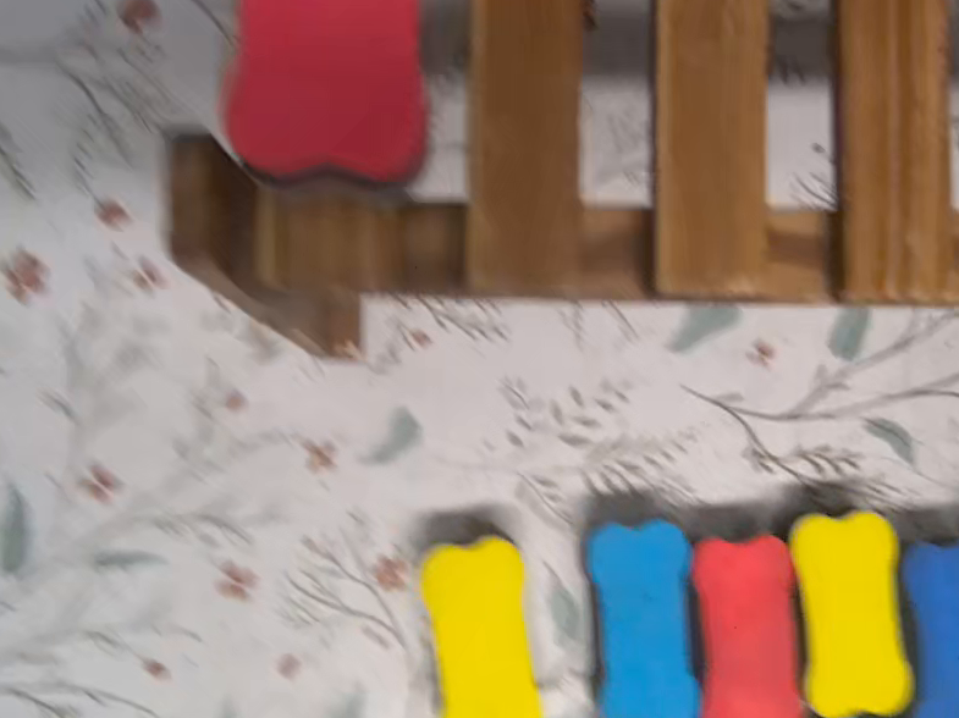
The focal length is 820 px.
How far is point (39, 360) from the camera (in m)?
0.31
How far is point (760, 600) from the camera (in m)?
0.30
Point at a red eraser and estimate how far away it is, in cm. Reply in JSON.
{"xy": [326, 98], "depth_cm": 14.9}
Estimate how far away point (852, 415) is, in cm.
32.8
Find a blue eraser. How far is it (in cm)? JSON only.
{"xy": [635, 561], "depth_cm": 30.1}
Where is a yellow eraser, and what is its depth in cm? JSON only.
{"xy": [473, 581], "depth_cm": 29.7}
